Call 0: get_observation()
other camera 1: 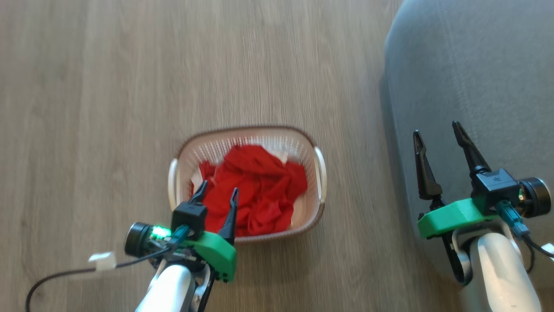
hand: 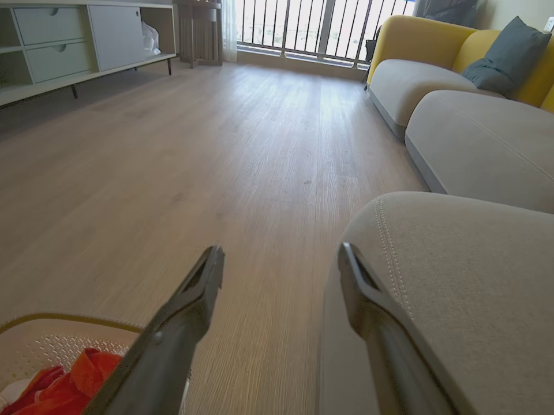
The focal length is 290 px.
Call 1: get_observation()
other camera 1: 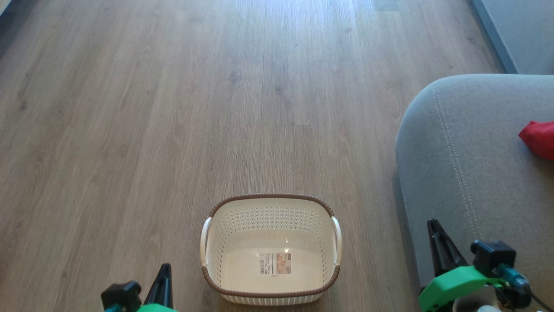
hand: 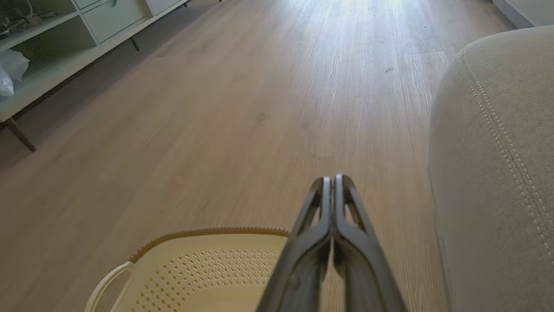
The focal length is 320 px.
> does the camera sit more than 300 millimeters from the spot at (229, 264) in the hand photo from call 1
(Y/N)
Y.
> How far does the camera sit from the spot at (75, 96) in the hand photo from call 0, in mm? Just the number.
1642
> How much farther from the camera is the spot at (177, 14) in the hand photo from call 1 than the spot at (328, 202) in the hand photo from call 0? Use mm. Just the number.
1415
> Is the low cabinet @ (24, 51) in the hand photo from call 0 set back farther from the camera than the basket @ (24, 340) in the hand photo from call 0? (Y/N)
Y.
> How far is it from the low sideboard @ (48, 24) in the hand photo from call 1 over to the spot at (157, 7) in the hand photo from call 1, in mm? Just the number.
621
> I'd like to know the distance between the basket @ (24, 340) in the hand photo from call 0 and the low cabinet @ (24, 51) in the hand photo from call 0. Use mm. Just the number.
1283
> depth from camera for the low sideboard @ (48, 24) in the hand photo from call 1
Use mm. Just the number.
1281
